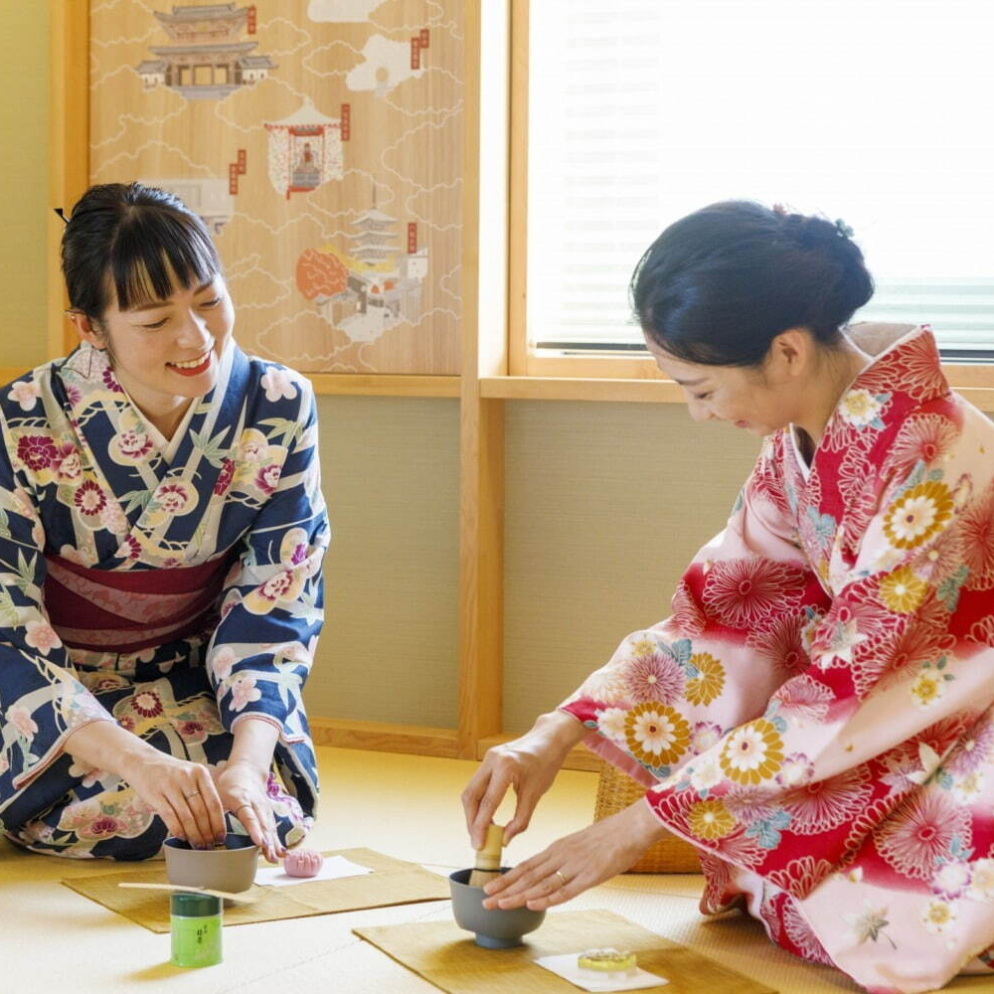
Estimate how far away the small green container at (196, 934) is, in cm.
226.2
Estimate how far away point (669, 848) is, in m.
2.814
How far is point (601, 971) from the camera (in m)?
2.188
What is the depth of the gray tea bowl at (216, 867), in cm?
248.0
